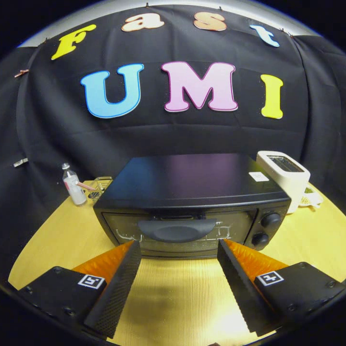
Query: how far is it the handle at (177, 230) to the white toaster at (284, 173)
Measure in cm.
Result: 32.2 cm
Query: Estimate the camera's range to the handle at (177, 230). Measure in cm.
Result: 21.3 cm
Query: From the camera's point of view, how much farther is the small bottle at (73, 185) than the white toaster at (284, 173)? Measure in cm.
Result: 15.7 cm
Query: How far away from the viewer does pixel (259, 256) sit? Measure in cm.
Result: 9.2 cm
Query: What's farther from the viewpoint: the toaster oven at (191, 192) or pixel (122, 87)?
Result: pixel (122, 87)
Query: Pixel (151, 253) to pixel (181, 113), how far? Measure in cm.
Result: 64.7 cm
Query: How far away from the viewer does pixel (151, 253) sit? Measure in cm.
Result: 27.9 cm
